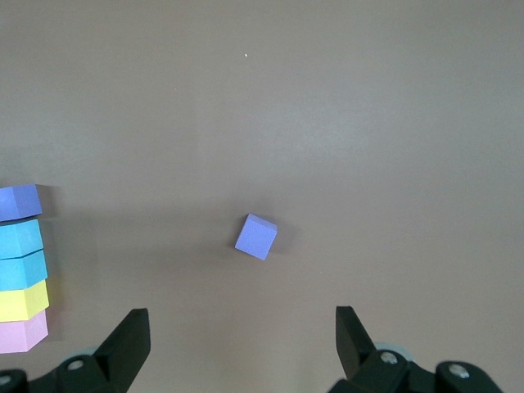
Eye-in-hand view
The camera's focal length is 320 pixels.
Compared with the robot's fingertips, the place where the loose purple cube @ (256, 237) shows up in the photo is higher.
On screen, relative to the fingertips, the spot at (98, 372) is lower.
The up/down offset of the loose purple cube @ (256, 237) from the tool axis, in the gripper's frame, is 6.0 cm down.
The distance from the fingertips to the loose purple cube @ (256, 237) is 41.7 cm.
